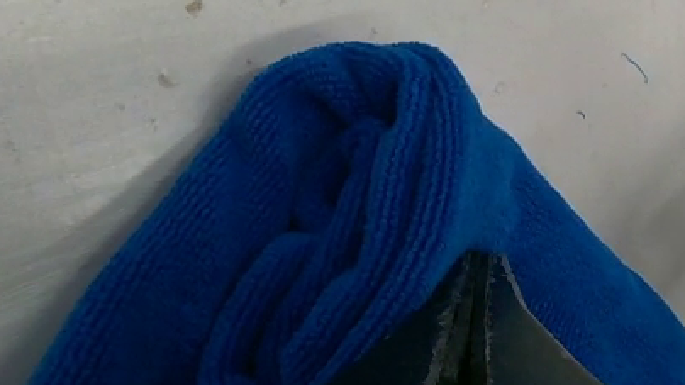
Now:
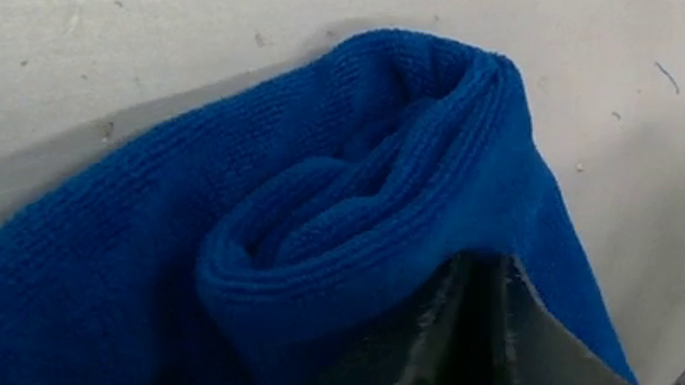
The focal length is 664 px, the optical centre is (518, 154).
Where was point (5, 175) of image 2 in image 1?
out of view
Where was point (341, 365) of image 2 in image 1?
on the gripper
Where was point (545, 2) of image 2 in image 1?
[498, 1]
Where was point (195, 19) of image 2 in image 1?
[81, 65]
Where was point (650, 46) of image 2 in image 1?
[615, 36]
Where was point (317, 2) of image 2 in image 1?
[232, 29]
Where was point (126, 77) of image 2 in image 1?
out of view
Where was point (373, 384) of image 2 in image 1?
on the gripper
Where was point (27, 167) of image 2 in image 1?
out of view
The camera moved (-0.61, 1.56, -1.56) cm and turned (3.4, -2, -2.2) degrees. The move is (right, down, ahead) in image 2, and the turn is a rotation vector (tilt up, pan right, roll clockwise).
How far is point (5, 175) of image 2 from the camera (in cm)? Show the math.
In image 1: out of view, so can't triangulate
Depth ≈ 10.9 cm
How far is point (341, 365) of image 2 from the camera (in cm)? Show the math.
In image 1: it moves with the camera, so can't triangulate
Depth ≈ 8.7 cm
